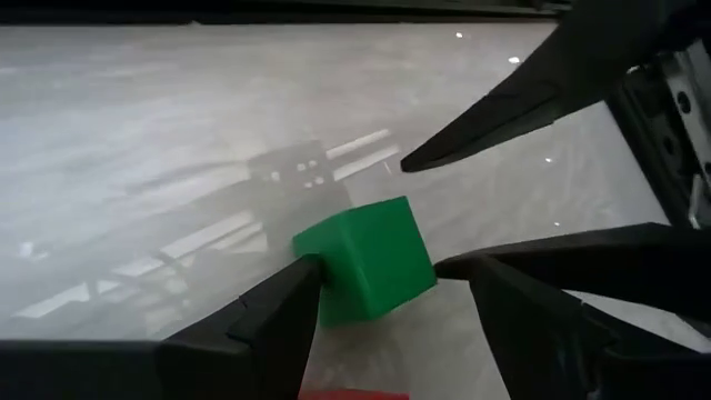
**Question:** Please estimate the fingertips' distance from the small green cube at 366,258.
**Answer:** 1.6 centimeters

